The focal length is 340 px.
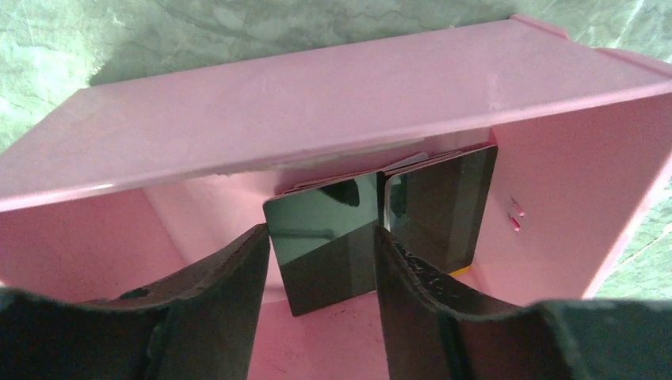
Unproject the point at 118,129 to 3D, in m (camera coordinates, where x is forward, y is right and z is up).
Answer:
(0.096, -0.062, 0.018)

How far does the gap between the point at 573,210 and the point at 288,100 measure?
108 millimetres

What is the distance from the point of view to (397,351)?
0.312 ft

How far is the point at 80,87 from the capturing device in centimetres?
12.4

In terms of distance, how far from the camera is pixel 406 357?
0.08m

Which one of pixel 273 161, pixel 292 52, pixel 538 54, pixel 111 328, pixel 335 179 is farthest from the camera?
pixel 335 179

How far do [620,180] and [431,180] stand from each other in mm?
73

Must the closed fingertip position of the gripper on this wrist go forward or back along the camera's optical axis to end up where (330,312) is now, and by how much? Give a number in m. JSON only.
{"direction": "forward", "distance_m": 0.055}

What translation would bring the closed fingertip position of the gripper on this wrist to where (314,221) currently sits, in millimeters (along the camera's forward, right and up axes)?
(19, -4, 3)

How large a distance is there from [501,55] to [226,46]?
9.3cm

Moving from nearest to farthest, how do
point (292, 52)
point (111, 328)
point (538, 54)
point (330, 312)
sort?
point (111, 328), point (538, 54), point (292, 52), point (330, 312)

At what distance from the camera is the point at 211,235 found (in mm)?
175

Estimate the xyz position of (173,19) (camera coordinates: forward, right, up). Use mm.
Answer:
(115, -55, 58)

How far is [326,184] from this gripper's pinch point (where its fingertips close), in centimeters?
2.2

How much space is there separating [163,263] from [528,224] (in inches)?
6.73

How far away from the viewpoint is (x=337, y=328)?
19.6 cm

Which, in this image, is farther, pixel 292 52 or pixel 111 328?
pixel 292 52

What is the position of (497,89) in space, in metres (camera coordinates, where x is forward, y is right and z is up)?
(0.088, 0.042, 0.027)

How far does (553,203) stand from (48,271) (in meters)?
0.18

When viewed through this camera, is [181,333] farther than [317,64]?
No

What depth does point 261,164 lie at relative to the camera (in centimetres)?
7.8

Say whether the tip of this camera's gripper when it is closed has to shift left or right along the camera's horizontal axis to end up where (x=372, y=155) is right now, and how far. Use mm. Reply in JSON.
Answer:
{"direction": "right", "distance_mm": 23}

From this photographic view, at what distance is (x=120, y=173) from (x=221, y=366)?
0.05 m

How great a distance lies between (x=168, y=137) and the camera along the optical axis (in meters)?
0.09

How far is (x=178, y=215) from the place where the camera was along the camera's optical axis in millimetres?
165

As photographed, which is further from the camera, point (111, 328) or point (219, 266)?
point (219, 266)

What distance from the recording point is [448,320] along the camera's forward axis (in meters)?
0.05
